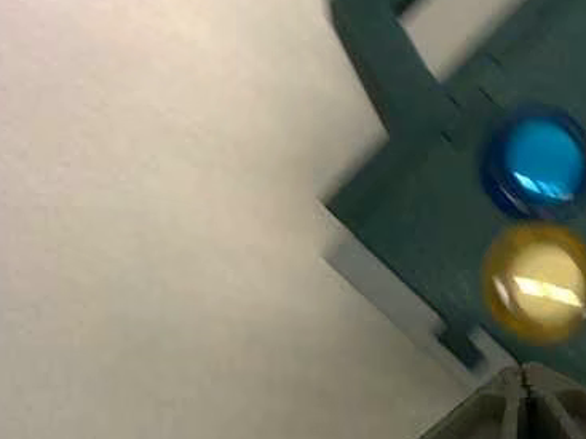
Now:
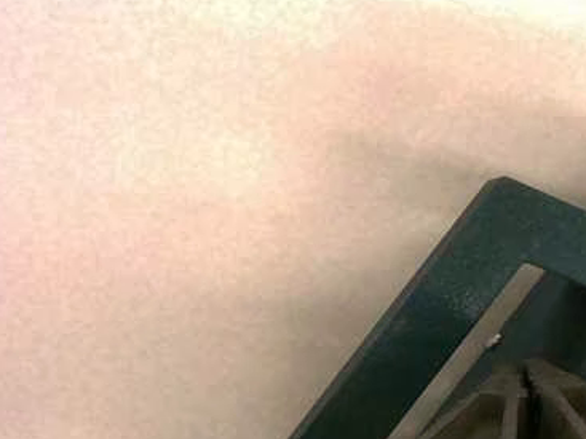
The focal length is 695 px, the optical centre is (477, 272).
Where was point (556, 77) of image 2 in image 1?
out of view
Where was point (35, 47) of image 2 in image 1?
out of view
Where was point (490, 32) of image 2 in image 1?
out of view
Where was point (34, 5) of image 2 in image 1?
out of view
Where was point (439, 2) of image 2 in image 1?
out of view
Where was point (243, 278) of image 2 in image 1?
out of view
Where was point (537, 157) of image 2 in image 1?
out of view
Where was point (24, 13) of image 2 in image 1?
out of view
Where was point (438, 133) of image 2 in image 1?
out of view
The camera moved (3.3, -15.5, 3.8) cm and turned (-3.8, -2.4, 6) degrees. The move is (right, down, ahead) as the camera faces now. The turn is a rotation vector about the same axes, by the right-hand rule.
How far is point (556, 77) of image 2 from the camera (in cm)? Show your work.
Match in image 1: out of view, so can't triangulate
Depth by eye: about 23.5 cm
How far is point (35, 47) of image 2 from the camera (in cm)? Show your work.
Match in image 1: out of view, so can't triangulate
Depth by eye: about 21.5 cm
